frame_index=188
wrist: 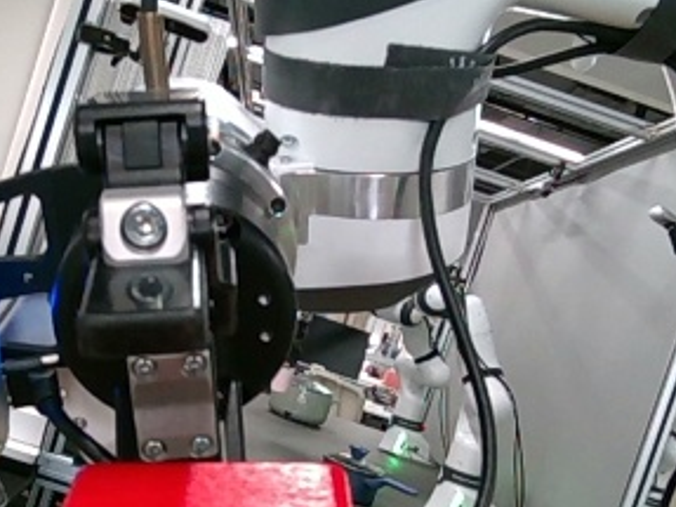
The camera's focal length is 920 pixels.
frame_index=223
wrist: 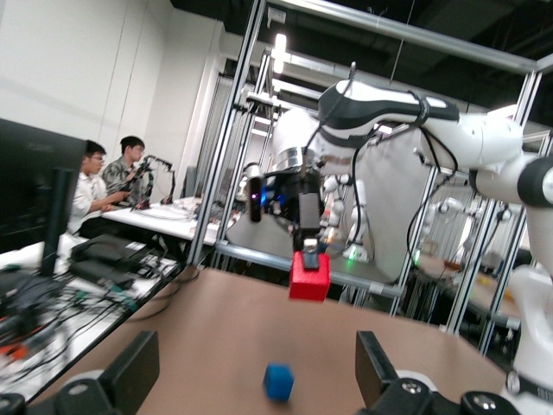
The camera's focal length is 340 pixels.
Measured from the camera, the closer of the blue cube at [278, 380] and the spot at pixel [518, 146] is the spot at pixel [518, 146].
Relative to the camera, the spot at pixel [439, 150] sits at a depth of 0.62 m.
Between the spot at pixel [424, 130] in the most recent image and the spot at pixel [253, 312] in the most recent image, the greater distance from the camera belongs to the spot at pixel [253, 312] in the most recent image.
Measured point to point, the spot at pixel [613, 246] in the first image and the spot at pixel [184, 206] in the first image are 2.54 m apart.
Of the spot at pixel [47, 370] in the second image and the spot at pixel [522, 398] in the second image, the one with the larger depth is the spot at pixel [522, 398] in the second image.
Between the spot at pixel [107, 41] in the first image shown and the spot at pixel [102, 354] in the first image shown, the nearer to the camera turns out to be the spot at pixel [102, 354] in the first image shown.
